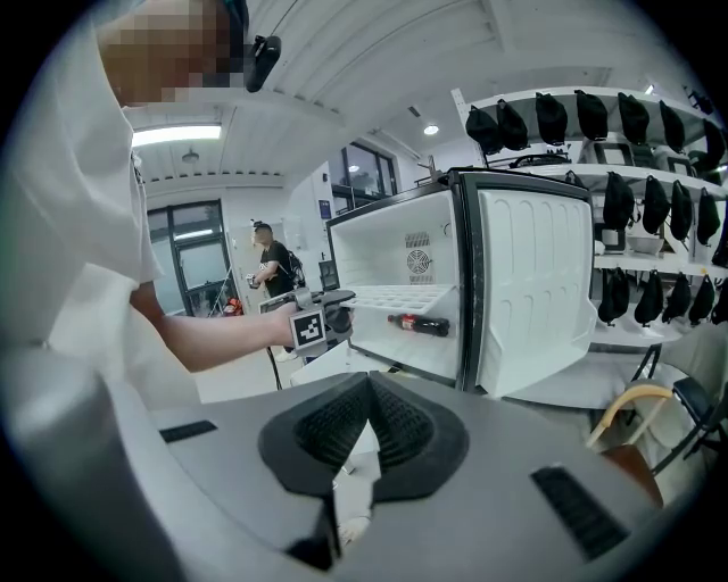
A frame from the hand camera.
Do you think the bottle at x=418, y=324 or the shelf at x=399, y=298 is closer to the camera? The shelf.
Find the distance between the surface at x=288, y=186 and the camera. Use inches. About 112.8 inches.
So how far away from us is the surface at x=266, y=340 in this picture? Use inches. About 9.3 inches.
